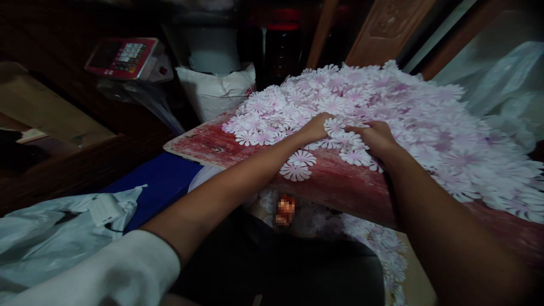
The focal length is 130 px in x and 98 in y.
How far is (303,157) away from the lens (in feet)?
0.917

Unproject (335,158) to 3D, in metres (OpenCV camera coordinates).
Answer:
(0.149, 0.016, 0.285)

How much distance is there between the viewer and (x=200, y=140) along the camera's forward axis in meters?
0.315

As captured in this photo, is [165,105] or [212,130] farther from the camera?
[165,105]

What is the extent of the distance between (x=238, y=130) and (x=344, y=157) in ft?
0.850

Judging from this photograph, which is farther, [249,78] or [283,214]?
[283,214]

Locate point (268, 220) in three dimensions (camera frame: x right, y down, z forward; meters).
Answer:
(0.011, 0.395, 0.586)

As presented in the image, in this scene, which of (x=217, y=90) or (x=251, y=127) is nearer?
(x=251, y=127)

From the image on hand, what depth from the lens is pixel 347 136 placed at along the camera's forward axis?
29.3 cm

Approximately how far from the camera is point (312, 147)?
0.308m

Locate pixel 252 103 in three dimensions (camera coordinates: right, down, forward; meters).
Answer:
(-0.038, -0.179, 0.370)

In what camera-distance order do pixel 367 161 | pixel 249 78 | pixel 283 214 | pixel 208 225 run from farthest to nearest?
pixel 283 214
pixel 249 78
pixel 367 161
pixel 208 225

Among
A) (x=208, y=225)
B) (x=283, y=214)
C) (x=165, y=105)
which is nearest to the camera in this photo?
(x=208, y=225)

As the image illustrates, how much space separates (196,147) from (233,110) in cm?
22.9

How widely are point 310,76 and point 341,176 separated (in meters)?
0.397

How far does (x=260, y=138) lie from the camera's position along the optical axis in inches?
12.61

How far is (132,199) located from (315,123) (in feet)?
2.566

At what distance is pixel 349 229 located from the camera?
0.557 m

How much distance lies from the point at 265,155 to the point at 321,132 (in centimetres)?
15.2

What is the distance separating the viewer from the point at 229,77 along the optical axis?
1.629ft

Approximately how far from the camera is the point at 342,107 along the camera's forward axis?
360mm

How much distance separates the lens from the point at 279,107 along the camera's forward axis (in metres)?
0.396

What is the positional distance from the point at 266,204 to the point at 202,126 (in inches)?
20.90
